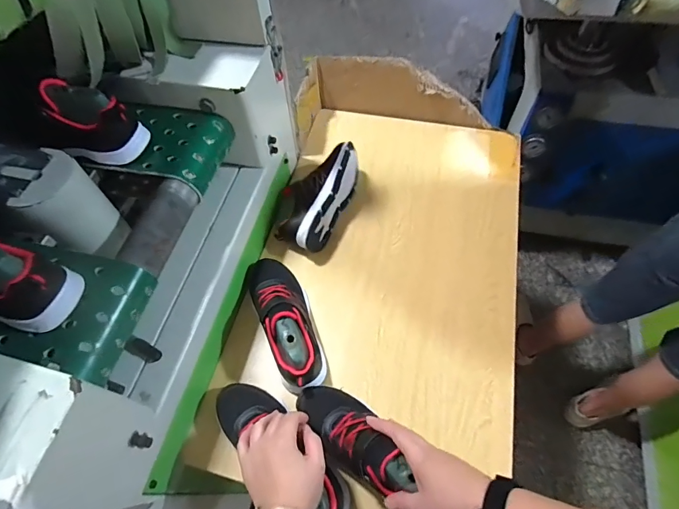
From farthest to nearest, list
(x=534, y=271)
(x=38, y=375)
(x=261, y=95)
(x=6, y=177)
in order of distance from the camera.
(x=534, y=271) → (x=261, y=95) → (x=6, y=177) → (x=38, y=375)

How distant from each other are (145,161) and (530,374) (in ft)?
4.230

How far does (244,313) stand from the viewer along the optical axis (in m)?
0.684

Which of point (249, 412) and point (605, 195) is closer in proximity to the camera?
point (249, 412)

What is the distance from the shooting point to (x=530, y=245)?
160.7 centimetres

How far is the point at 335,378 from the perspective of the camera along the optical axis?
0.637 m

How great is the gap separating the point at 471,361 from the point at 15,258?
0.637 metres

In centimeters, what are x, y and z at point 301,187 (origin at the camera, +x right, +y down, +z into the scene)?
(-7.5, -13.1, 76.6)

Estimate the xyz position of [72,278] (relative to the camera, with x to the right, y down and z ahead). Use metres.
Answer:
(-0.311, 0.028, 0.442)

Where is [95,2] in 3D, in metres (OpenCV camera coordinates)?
(-0.304, -0.313, 0.473)

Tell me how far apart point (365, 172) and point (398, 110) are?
19.3cm

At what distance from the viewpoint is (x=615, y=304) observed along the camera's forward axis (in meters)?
0.942

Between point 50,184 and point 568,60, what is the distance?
1.272 m

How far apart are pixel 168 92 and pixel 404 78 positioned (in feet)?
1.676

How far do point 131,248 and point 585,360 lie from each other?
1.483m

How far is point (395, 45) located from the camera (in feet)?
7.975

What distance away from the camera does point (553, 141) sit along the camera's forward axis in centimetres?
119.7

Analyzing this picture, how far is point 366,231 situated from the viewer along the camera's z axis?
2.580ft

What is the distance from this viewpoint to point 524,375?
1.308 m

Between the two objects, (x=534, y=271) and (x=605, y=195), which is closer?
(x=605, y=195)

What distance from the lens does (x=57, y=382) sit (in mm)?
355

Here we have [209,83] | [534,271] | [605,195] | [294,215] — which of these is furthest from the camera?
[534,271]
